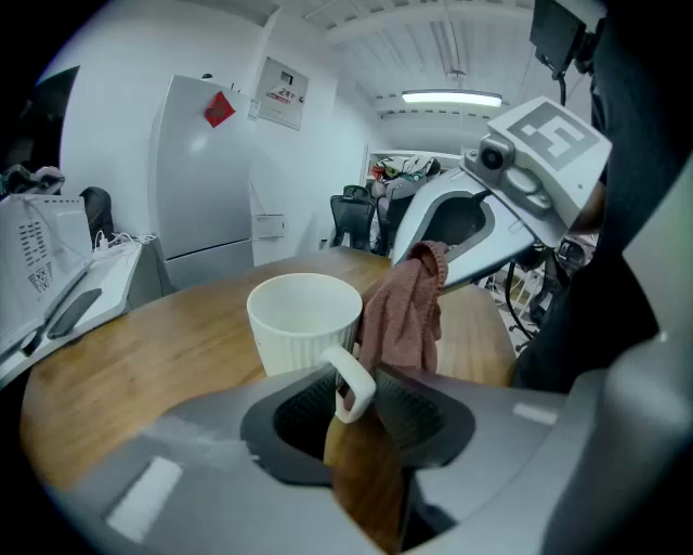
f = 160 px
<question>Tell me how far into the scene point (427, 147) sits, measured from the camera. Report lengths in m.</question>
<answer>2.31</answer>
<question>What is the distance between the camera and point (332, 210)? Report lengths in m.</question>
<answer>1.67</answer>
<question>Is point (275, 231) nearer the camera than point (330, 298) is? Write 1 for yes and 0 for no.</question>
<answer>0</answer>
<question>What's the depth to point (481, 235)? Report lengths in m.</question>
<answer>0.10</answer>
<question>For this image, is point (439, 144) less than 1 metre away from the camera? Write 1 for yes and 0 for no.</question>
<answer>0</answer>
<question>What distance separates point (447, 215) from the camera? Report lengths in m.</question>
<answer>0.12</answer>
